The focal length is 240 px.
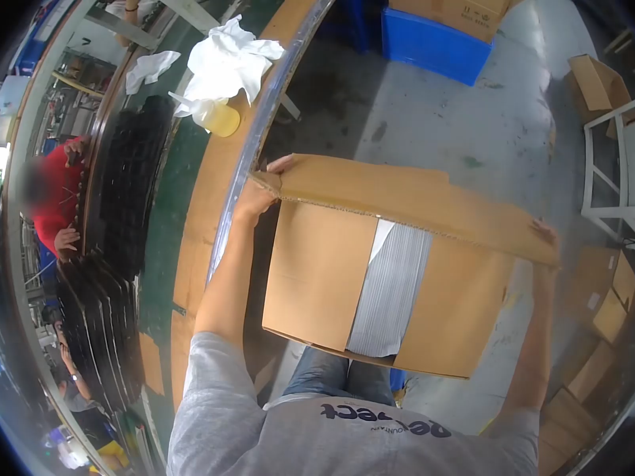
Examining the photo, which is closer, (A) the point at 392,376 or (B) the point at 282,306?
(B) the point at 282,306

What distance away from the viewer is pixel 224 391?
19.4 cm

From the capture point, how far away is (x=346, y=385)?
23.20 inches

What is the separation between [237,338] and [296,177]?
25.6 centimetres

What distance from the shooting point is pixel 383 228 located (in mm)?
470

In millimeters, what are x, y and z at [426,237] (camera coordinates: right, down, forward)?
(212, -1, 444)

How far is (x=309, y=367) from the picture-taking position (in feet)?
1.995

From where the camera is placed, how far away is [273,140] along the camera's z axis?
3.983 ft

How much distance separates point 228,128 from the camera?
0.459 m

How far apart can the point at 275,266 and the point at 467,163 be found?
0.997 meters

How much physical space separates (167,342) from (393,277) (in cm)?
65.3

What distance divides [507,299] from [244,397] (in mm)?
1393

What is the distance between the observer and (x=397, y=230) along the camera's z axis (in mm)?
462

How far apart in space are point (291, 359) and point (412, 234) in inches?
45.02

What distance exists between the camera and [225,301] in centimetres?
31.1

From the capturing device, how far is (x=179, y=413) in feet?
0.547

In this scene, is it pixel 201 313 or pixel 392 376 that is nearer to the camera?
pixel 201 313

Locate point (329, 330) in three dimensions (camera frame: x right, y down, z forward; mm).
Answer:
(25, 204, 510)

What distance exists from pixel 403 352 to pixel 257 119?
57.7cm

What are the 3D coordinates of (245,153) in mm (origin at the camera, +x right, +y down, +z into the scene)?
(-145, -170, 453)

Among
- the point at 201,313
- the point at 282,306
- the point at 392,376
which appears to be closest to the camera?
the point at 201,313

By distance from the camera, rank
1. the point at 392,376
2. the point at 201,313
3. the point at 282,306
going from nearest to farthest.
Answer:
the point at 201,313, the point at 282,306, the point at 392,376
